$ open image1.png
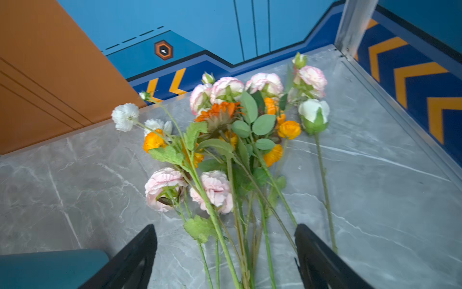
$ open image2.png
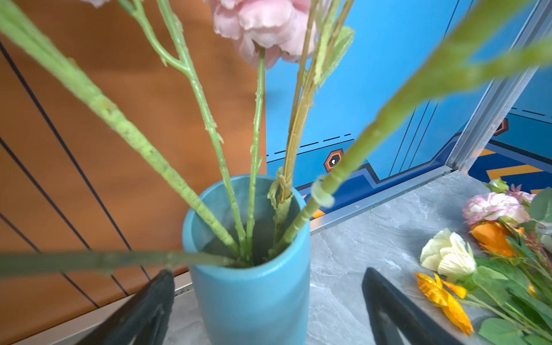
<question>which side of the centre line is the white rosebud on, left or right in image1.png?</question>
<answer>left</answer>
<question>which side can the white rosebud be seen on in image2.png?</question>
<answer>right</answer>
